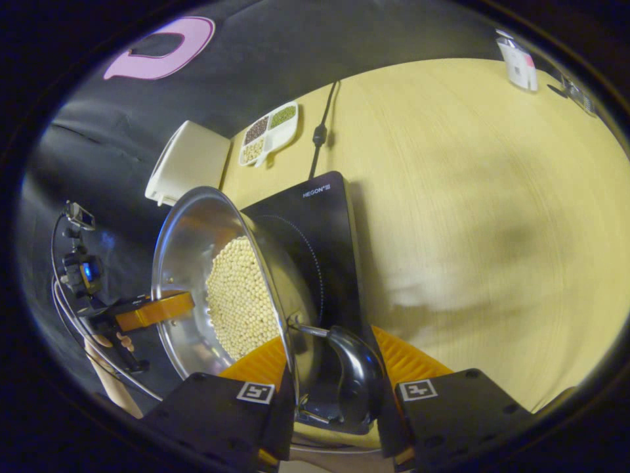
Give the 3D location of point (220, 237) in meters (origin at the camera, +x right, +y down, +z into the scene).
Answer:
(-0.122, 0.001, 0.253)

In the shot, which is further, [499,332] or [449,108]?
[449,108]

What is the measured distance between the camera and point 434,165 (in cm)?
20.7

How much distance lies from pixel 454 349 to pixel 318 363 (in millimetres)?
147

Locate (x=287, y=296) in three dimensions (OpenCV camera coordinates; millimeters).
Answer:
(-15, 37, 109)

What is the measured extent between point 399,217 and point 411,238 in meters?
0.030

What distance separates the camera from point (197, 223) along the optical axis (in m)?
0.235

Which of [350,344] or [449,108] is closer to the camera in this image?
[350,344]

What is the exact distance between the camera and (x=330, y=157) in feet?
0.976

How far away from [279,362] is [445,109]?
0.369 meters

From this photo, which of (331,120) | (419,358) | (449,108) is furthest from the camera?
(331,120)

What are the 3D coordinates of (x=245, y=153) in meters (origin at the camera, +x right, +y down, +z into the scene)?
(-0.156, -0.208, 0.415)

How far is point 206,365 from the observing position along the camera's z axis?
221 mm

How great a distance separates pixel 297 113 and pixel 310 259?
337mm

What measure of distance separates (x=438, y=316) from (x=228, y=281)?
252 millimetres

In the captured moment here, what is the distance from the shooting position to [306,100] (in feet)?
1.241

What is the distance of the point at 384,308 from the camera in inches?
8.15

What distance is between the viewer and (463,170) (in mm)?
185

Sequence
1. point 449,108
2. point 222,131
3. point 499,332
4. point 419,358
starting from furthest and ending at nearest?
point 222,131 > point 449,108 > point 499,332 > point 419,358

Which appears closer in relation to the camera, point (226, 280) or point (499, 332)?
point (499, 332)

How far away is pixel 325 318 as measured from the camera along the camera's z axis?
0.187 metres

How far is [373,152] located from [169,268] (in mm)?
344

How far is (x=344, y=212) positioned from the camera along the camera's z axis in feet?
0.667
